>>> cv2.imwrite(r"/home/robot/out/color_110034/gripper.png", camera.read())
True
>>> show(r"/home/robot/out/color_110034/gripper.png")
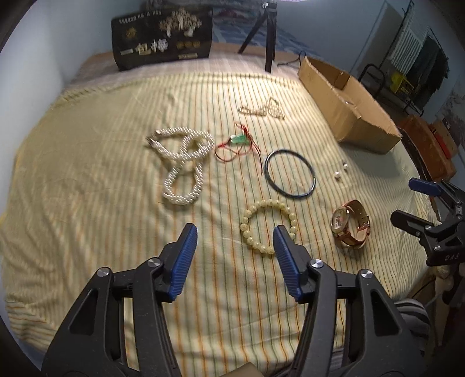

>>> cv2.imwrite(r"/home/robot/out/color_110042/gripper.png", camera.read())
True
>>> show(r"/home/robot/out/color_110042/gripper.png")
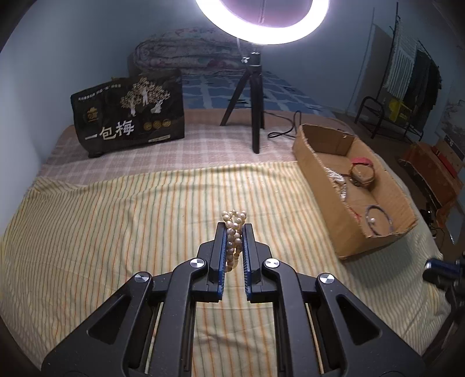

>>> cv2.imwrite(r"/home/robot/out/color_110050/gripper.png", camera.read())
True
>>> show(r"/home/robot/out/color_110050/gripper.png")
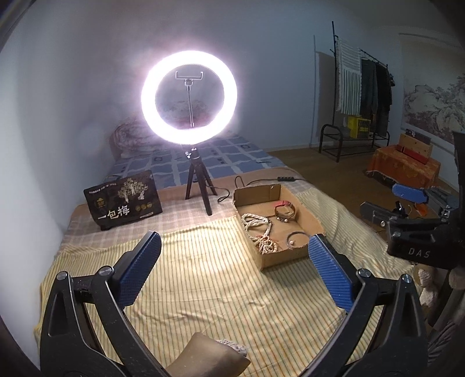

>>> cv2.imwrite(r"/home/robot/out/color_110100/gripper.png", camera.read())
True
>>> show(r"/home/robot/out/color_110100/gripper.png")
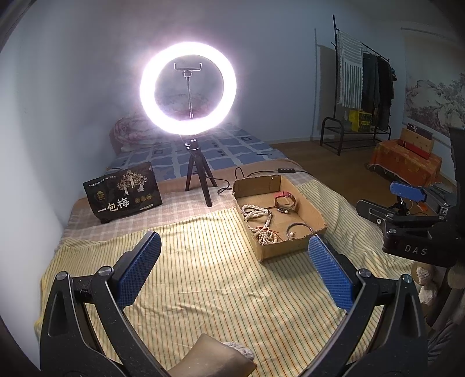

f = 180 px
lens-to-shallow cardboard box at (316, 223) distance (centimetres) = 39.8
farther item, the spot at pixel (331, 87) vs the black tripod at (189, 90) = spot at pixel (331, 87)
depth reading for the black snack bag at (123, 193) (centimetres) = 47.2
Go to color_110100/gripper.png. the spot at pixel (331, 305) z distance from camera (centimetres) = 24.1
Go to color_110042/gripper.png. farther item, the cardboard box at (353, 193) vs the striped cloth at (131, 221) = cardboard box
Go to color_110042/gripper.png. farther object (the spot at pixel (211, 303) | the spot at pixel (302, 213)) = spot at pixel (302, 213)
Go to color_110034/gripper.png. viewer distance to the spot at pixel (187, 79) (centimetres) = 29.0
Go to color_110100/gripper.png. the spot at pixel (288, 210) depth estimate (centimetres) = 49.3
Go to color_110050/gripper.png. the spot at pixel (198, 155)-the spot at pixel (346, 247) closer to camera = spot at pixel (346, 247)
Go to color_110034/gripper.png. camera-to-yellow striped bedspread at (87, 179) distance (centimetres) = 16.6
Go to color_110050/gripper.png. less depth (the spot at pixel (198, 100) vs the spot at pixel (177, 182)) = spot at pixel (198, 100)
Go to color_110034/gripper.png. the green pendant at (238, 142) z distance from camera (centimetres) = 22.8
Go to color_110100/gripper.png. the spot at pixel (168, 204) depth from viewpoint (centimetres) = 54.8
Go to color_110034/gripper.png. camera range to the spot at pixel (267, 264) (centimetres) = 15.9
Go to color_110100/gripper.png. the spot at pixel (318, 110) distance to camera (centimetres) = 199.7
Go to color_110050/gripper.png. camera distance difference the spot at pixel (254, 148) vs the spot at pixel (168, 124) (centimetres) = 74.1
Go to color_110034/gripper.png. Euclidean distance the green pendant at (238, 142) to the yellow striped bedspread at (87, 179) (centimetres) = 20.0
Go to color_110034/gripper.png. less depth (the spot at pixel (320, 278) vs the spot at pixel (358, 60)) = spot at pixel (320, 278)
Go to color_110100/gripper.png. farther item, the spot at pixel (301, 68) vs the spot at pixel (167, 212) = spot at pixel (301, 68)
